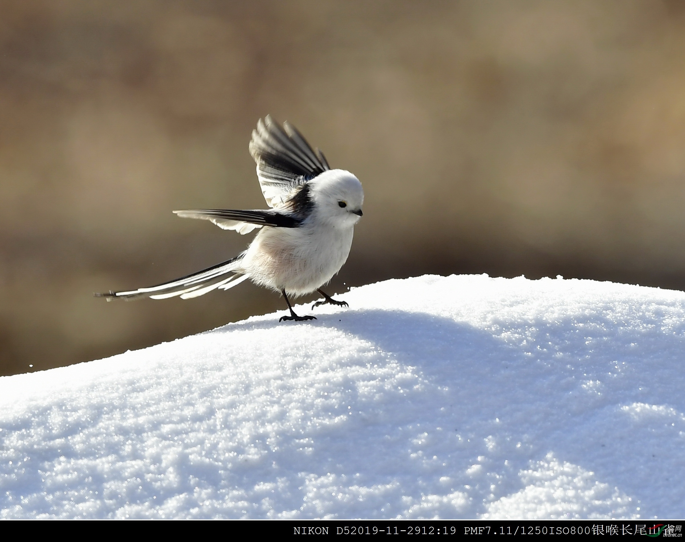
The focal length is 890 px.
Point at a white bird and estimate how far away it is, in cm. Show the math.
Pixel: (284, 226)
Opposite edges: (107, 300), (344, 170)
Apparent size = sqrt((344 - 107)**2 + (300 - 170)**2) = 270 px
True size ~ 13.3 cm
Distance = focal length * true size / apparent size = 890 * 13.3 / 270 = 43.8 cm
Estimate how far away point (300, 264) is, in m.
0.435
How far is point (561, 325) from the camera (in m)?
0.369
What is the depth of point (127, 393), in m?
0.338
